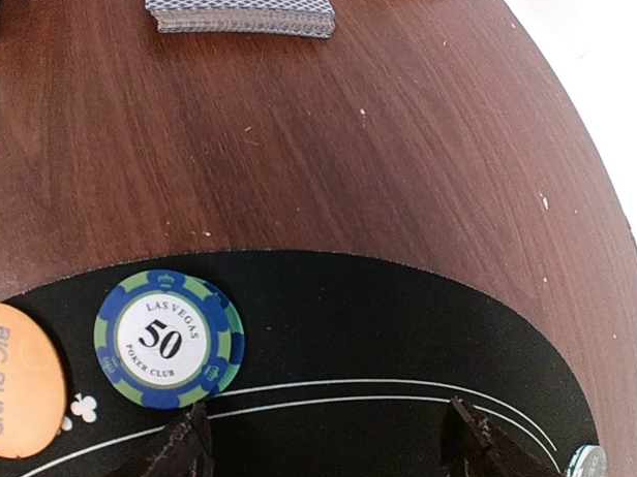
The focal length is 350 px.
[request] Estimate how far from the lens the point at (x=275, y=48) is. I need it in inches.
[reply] 5.7
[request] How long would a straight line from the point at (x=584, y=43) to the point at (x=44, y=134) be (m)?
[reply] 0.448
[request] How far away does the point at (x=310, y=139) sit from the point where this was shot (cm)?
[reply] 13.9
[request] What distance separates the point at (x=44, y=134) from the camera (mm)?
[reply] 97
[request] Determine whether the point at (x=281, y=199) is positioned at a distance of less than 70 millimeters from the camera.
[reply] Nope
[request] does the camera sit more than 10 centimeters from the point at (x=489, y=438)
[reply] Nope
